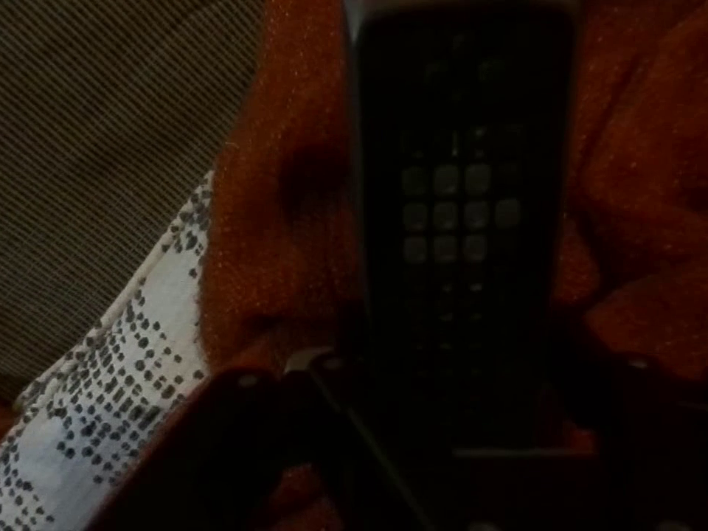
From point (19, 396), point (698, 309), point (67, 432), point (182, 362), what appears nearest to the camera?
point (698, 309)

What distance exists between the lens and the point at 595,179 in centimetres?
19.9

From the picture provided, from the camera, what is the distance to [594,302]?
0.197 metres

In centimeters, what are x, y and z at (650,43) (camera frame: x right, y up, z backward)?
(11.7, 8.8, -21.4)

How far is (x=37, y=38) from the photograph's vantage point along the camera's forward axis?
1.167 feet

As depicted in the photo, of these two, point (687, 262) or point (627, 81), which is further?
point (627, 81)

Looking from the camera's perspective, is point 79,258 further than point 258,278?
Yes

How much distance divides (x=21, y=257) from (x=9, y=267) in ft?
0.038

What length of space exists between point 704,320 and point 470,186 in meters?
0.114

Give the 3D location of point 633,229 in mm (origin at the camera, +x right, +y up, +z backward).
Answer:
(99, 13, -192)

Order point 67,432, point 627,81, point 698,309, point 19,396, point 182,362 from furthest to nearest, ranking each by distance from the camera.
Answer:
point 19,396, point 67,432, point 182,362, point 627,81, point 698,309

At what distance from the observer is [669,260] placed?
0.187m

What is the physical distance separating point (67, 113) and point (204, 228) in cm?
18.5

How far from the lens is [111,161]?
0.392m

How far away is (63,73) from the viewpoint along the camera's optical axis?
1.200 feet

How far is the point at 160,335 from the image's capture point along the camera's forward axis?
0.877 ft

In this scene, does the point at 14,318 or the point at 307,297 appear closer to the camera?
the point at 307,297

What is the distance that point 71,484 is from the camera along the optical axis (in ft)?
0.925

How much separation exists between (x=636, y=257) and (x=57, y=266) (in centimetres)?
38.8

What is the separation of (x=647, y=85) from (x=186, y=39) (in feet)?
0.972

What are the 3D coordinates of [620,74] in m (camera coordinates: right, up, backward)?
(0.106, 0.076, -0.216)

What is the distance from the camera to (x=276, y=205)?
0.207 m

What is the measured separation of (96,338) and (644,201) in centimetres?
27.6
